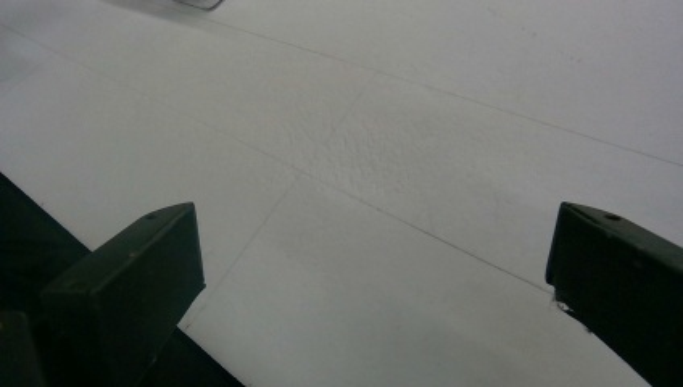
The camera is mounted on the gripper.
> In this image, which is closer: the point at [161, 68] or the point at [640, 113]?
That would be the point at [640, 113].
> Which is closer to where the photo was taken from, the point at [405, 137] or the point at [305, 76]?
The point at [405, 137] is in front.
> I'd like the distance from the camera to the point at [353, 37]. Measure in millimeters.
It's roughly 267 millimetres from the lens.
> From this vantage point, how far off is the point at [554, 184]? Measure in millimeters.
Looks like 182 millimetres.
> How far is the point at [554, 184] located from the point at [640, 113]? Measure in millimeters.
roughly 68 millimetres
